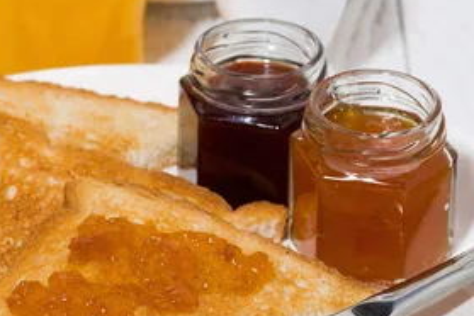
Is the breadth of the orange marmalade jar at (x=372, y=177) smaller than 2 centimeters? no
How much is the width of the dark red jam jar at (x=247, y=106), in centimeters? ~3.6 centimeters
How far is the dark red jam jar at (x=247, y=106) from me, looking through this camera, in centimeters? ~72.9 centimeters
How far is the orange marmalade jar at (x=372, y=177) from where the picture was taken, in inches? ~27.4 inches
